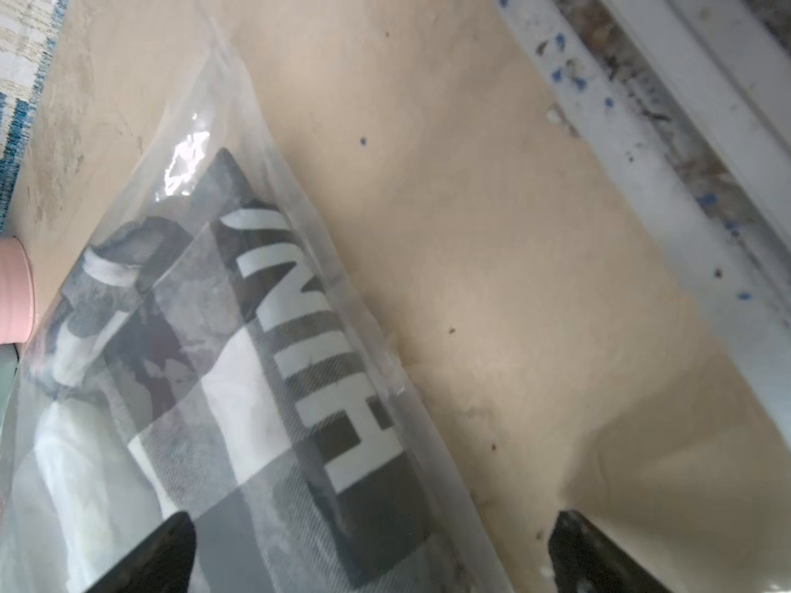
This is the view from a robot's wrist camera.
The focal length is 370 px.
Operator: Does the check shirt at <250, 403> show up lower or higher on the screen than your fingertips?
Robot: higher
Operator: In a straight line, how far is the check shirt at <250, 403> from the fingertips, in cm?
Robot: ~5.1 centimeters
